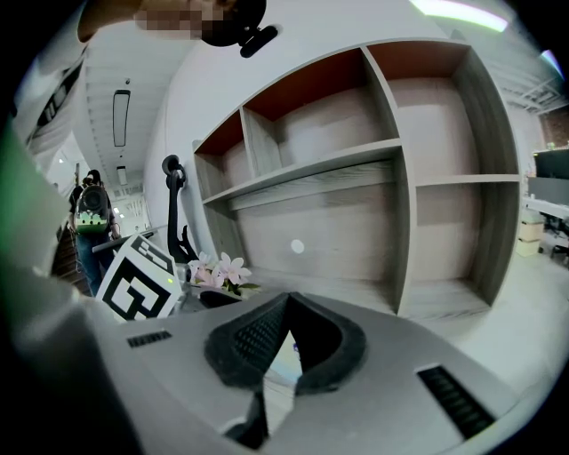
[request] Let me know the depth of the spot at (301, 161). Report lengths in cm. Roughly is fine.
[reply] 36 cm.
[request] Estimate the distance between the camera and the spot at (239, 133). Report lengths in cm. Roughly is fine.
[reply] 40 cm.
[request] How far away from the viewer does the spot at (328, 221) sit? Report lengths in cm. Roughly is fine.
[reply] 37 cm.
[request] Tell me how far into the scene the spot at (203, 219) sits, measured from the camera. Report lengths in cm. Roughly is fine.
[reply] 76 cm.
[request] From this vantage point, how far off is the spot at (165, 286)? Report lengths in cm. Roughly is fine.
[reply] 8 cm.
[request] depth of the spot at (286, 255) relative to the spot at (391, 219), how much more
Report lengths in cm. Roughly is fine.
[reply] 20 cm.
